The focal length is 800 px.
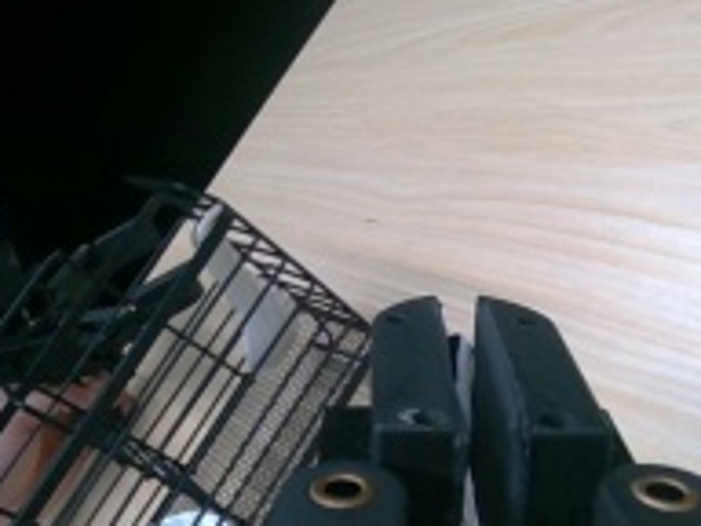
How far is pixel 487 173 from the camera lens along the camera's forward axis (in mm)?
437

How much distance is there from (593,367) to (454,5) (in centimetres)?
33.8

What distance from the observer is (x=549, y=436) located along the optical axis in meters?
0.071

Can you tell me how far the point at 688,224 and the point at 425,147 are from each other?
0.194m

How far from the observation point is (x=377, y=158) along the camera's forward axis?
0.521m

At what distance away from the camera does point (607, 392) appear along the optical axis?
1.014ft

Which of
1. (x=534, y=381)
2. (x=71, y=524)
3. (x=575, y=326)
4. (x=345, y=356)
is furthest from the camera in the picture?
(x=71, y=524)

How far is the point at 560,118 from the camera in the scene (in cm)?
42.4

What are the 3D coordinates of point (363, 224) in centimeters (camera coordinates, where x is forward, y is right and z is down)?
(49.0, 0.8, -2.3)

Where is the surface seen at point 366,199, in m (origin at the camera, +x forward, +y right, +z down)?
(0.502, 0.011, -0.040)

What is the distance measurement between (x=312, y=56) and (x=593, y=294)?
1.349 feet

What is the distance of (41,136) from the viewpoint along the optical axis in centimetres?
116.8

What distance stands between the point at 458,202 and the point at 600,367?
0.490 feet

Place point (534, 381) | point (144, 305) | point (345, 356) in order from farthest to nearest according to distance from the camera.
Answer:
point (144, 305), point (345, 356), point (534, 381)

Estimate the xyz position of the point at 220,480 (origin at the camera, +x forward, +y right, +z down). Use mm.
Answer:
(398, -65, 110)

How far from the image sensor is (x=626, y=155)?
376mm

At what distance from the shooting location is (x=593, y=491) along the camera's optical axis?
2.83 inches

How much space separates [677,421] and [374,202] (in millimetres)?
253

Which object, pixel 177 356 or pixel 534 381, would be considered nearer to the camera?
pixel 534 381

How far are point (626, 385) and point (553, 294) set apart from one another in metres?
0.064

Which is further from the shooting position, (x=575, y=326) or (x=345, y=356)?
(x=345, y=356)

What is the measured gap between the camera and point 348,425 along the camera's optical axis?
0.087 m

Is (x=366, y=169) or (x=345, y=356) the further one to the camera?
(x=366, y=169)
